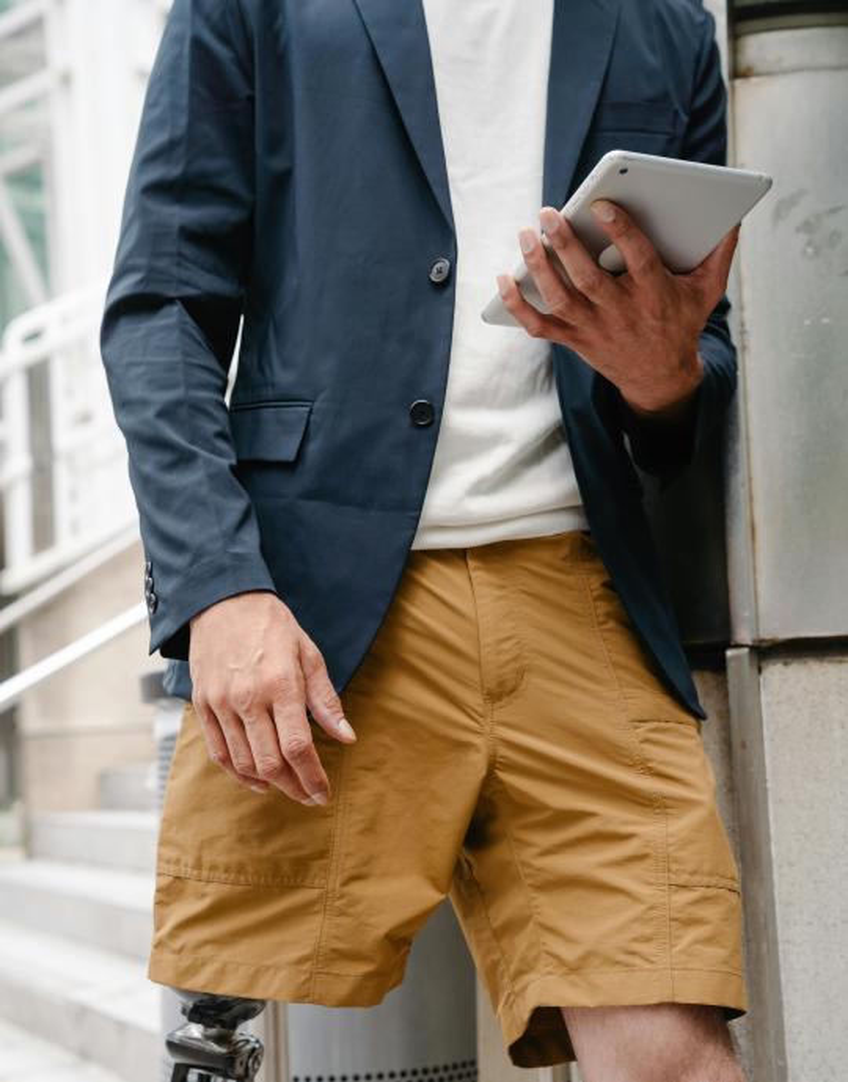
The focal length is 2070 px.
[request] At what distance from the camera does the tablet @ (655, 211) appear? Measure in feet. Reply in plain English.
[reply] The tablet @ (655, 211) is at a depth of 4.6 ft.
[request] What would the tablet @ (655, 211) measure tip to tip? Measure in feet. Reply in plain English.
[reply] The estimate for the length of the tablet @ (655, 211) is 0.7 ft.
